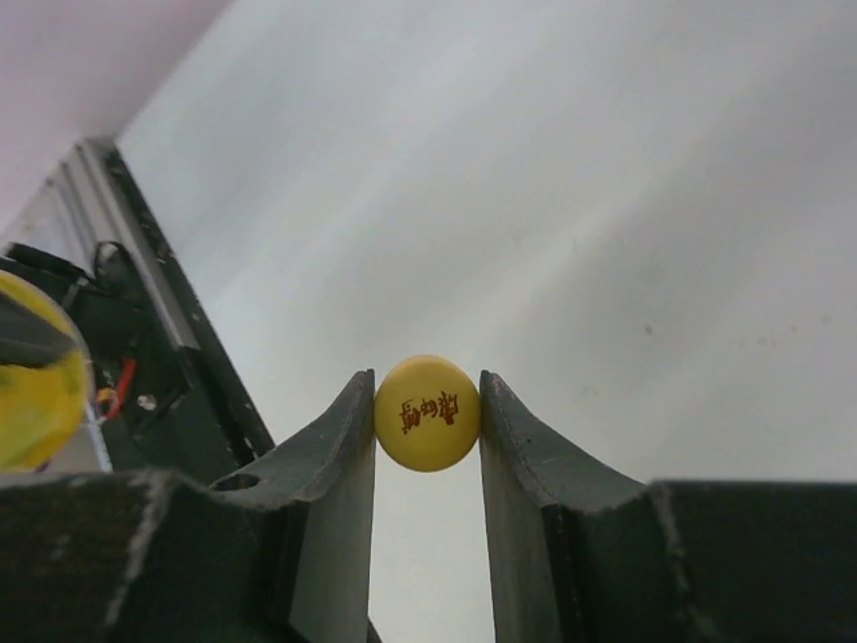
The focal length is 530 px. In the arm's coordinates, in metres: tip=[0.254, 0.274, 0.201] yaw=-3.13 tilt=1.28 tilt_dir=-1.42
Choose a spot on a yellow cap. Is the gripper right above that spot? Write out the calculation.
Yellow cap: at (426, 401)
Spot straight below the gripper: (430, 384)
Offset right in the picture: about 0.007 m
Offset up in the picture: about -0.009 m
Picture right, in the arm's axes = (cos(yaw), sin(yaw)) = (cos(-3.13), sin(-3.13)) = (-1.000, -0.012)
Picture up, in the arm's axes = (-sin(yaw), cos(yaw)) = (0.012, -1.000)
Move = offset right * picture right + offset up * picture up = 0.007 * (-1.000, -0.012) + (-0.009) * (0.012, -1.000) = (-0.007, 0.009) m
Goal = tip + move = (0.254, 0.274) + (-0.007, 0.009) = (0.247, 0.283) m
Length of the move = sqrt((-0.007)^2 + 0.009^2) = 0.011 m
Lined up (within 0.02 m)? 0.011 < 0.02, so yes
